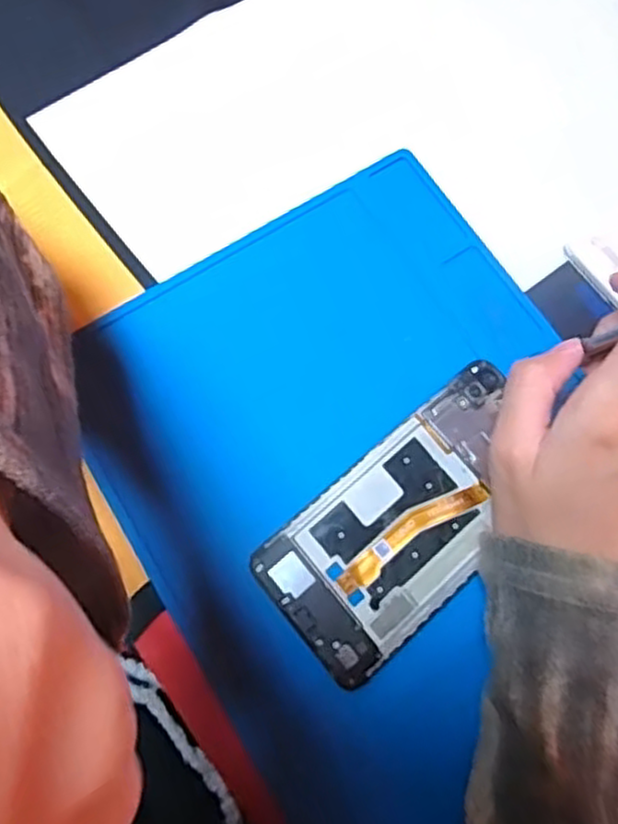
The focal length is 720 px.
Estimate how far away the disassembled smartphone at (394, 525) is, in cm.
33.0
